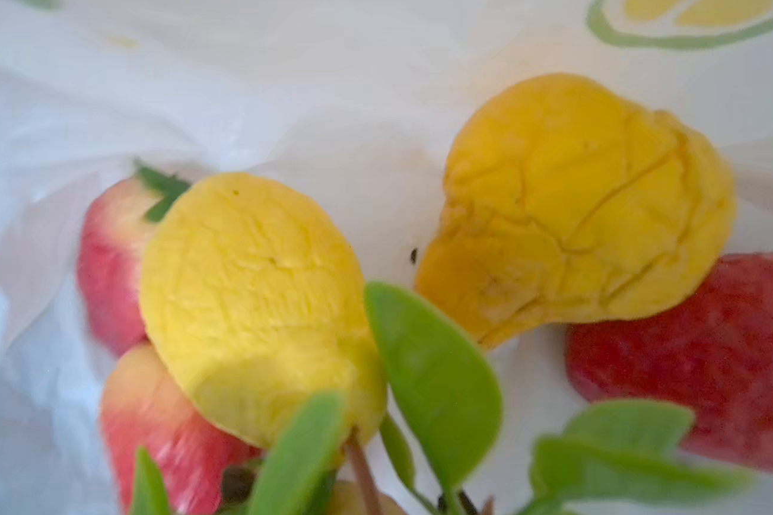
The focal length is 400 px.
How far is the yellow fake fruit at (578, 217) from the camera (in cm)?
10.2
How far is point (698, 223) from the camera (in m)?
0.098
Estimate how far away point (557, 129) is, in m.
0.108
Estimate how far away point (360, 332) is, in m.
0.090
